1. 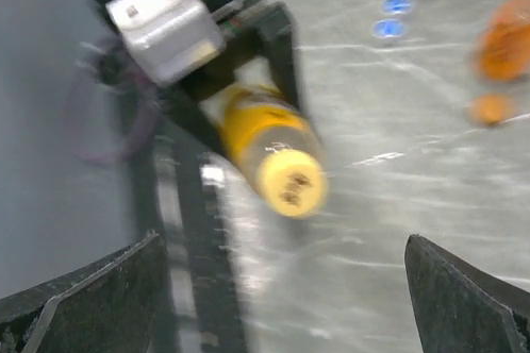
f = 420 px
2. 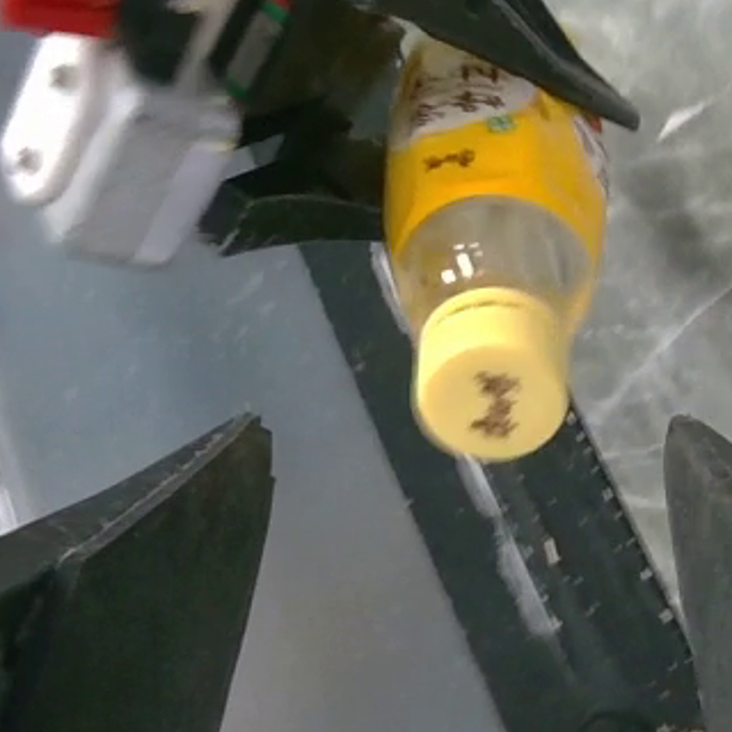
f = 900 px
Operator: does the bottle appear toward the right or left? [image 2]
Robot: Right.
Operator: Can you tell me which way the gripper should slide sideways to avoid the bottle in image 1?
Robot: Left.
